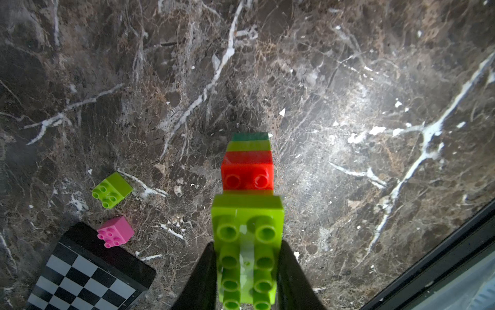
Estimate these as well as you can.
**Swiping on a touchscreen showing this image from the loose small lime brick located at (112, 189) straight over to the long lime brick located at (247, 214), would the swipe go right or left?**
right

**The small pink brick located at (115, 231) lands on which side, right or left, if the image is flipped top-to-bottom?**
left

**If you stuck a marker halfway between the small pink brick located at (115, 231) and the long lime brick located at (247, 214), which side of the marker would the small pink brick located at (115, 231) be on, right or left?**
left

